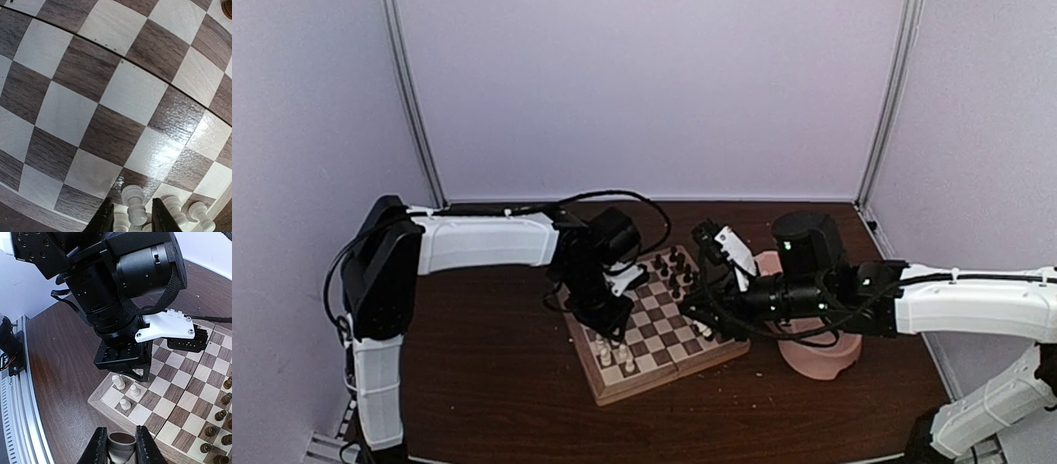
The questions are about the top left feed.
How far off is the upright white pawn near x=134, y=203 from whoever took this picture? 9.0 cm
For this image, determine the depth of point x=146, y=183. 10.3 cm
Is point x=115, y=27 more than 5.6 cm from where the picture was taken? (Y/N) Y
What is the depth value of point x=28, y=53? 8.4 cm
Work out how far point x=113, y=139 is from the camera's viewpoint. 9.6 cm
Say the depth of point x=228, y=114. 9.5 cm
